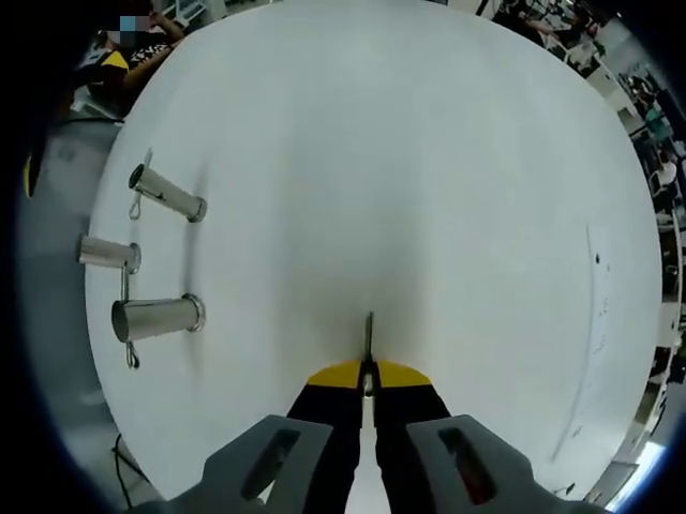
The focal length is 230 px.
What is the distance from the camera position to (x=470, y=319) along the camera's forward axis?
126 millimetres

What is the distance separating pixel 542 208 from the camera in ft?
0.451

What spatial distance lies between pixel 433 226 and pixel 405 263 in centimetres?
2.9

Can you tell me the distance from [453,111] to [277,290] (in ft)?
0.615

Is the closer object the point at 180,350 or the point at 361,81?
the point at 180,350

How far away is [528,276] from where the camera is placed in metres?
0.131

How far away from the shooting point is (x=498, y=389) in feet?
0.400

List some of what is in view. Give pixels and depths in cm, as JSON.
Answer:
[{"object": "cotter pin", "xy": [369, 341], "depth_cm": 12.3}]

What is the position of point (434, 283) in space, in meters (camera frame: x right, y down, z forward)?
(0.045, 0.012, 0.128)

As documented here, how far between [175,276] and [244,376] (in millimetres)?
85

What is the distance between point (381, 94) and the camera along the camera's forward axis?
0.467 feet

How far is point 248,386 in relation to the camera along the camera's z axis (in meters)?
0.117

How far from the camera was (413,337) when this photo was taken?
12.4 cm

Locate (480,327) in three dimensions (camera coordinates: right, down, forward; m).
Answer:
(0.078, 0.041, 0.126)

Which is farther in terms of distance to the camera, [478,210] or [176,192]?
[478,210]

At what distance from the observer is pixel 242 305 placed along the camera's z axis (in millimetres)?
123

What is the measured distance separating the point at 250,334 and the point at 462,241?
142 mm
